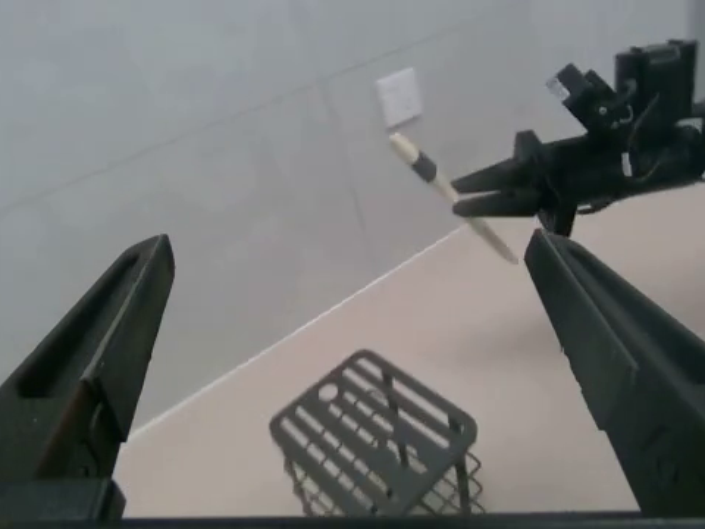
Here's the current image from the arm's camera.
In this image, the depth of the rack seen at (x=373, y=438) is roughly 36.8 cm.
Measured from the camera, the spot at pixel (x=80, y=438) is 7.6 cm away.
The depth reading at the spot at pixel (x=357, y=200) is 89.2 cm.
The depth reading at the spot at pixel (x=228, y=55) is 68.6 cm.
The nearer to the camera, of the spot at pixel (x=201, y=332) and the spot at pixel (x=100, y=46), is the spot at pixel (x=100, y=46).
